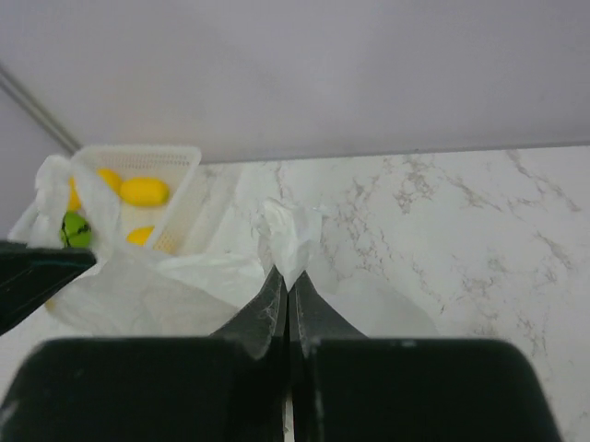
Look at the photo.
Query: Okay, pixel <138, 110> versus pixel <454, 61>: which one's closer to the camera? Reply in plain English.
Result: Looking at pixel <138, 110> and pixel <454, 61>, the camera sits closer to pixel <454, 61>.
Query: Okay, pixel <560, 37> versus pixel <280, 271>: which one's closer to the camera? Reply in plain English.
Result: Looking at pixel <560, 37> and pixel <280, 271>, the camera sits closer to pixel <280, 271>.
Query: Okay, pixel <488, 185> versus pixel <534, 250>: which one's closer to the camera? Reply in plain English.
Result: Looking at pixel <488, 185> and pixel <534, 250>, the camera sits closer to pixel <534, 250>.
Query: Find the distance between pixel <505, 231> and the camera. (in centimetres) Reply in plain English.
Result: Pixel <505, 231> has a depth from the camera of 52.9 cm.
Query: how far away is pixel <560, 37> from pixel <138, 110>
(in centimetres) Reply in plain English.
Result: The estimated distance from pixel <560, 37> to pixel <138, 110> is 72.9 cm.
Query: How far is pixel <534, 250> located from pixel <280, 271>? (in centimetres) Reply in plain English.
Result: distance from pixel <534, 250> to pixel <280, 271> is roughly 50.6 cm
